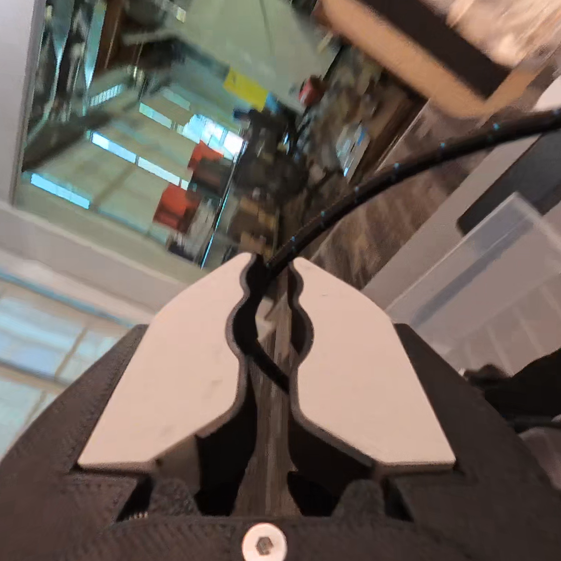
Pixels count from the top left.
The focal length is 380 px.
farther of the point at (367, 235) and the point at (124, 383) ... the point at (367, 235)
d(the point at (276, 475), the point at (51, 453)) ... 243 centimeters
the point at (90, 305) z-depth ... 317 centimeters
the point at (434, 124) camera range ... 237 centimeters
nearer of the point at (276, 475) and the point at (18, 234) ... the point at (276, 475)
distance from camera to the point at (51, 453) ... 6 centimeters
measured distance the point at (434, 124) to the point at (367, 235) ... 79 centimeters
